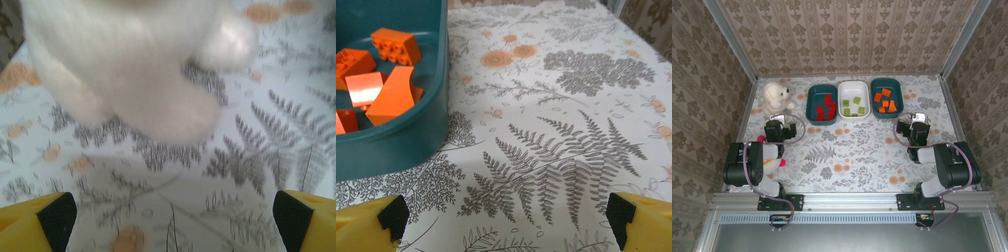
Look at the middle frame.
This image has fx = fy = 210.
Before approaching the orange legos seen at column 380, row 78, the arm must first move 5 in left and 1 in up.
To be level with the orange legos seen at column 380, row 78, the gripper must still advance 5 in.
